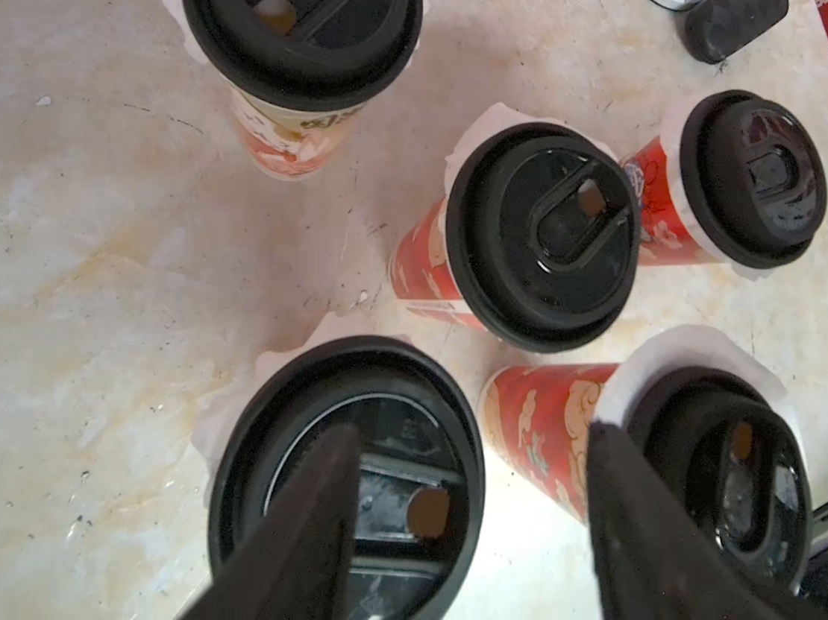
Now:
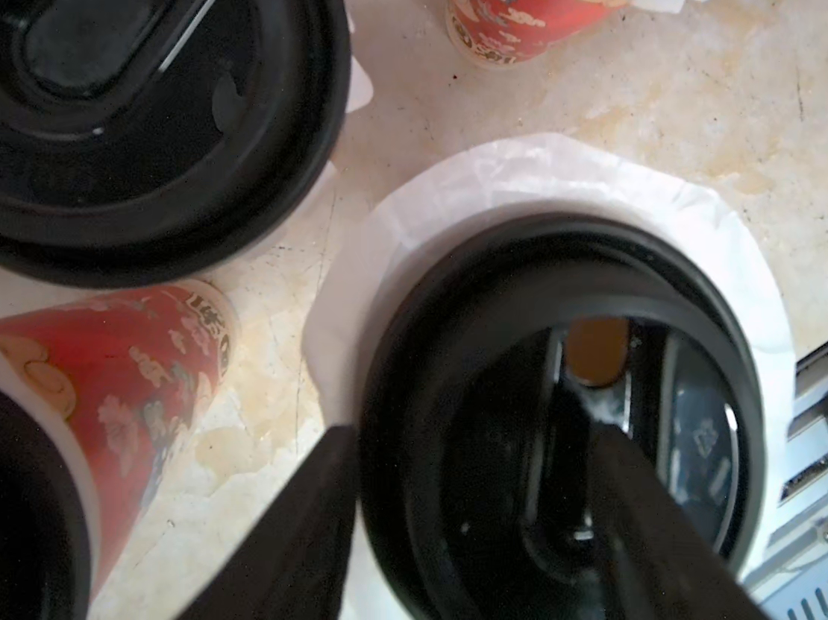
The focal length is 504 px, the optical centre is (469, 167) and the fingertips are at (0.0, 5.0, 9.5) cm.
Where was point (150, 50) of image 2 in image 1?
[594, 244]
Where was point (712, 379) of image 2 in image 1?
[789, 463]
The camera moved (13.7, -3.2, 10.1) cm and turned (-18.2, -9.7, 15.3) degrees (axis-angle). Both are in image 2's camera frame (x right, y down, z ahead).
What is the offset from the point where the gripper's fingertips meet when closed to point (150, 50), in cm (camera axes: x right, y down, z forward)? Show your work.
In image 1: (594, 244)
Lens distortion: small
Without the rotation = (594, 244) rotated by (18.2, 9.7, -15.3) degrees = (687, 33)
Shift in x = 687 - 150 = 537 px
Pixels from centre = 687 - 469 = 218 px
Depth = (focal length * move right - pixels from centre * move ahead) / shift = (504 * 13.7 - 218 * 10.1) / 537 = (6904.8 - 2201.8) / 537 = 4703 / 537 = 8.8 cm
Right of the camera = (x - centre x) * depth / focal length = (150 - 469) * 8.8 / 504 = -5.6 cm
Down from the camera = (y - centre y) * depth / focal length = (50 - 167) * 8.8 / 504 = -2.0 cm
Offset = (right, down, depth) - fingertips = (-5.6, -2.0, 8.8) - (0.0, 5.0, 9.5) = (-5.6, -7.0, -0.7) cm
Between the fingers? no
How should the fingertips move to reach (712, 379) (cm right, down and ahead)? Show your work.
In image 1: (789, 463)
Lens distortion: small
Without the rotation = (789, 463) rotated by (18.2, 9.7, -15.3) degrees = (931, 199)
Shift in x = 931 - 712 = 219 px
Pixels from centre = 931 - 469 = 462 px
Depth = (focal length * move right - pixels from centre * move ahead) / shift = (504 * 13.7 - 462 * 10.1) / 219 = (6904.8 - 4666.2) / 219 = 2238.6 / 219 = 10.2 cm
Right of the camera: about 4.9 cm
Down from the camera: about 4.0 cm
Offset = (right, down, depth) - fingertips = (4.9, 4.0, 10.2) - (0.0, 5.0, 9.5) = (4.9, -1.0, 0.7) cm
Between the fingers? maybe
